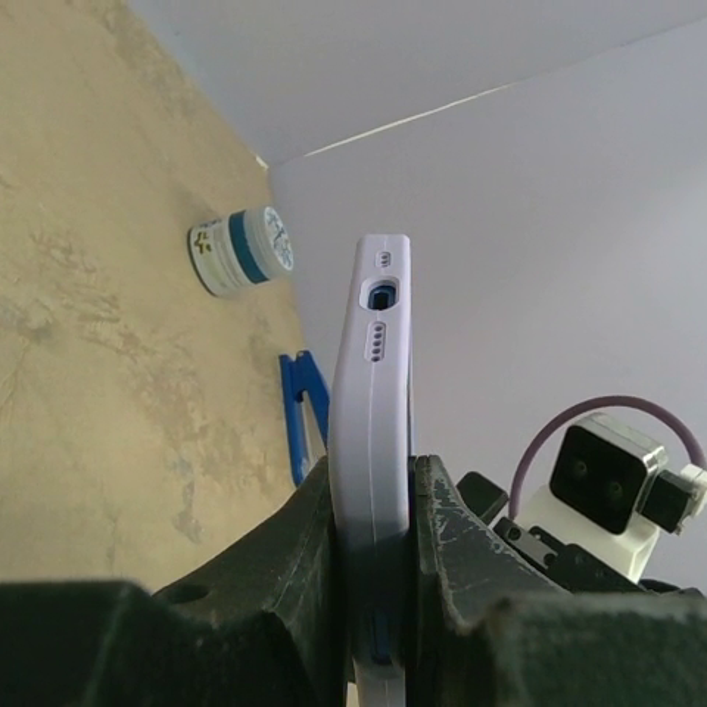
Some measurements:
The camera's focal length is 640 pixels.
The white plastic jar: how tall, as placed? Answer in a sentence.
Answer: The white plastic jar stands 2.8 inches high.
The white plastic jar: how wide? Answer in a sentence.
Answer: The breadth of the white plastic jar is about 2.3 inches.
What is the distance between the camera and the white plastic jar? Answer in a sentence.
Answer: Along the camera's viewing axis, the white plastic jar is 20.6 inches out.
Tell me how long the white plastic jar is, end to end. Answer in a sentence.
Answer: The estimated length of the white plastic jar is 3.3 inches.
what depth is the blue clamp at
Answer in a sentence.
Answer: Relative to the camera, the blue clamp sits at a depth of 26.3 inches.
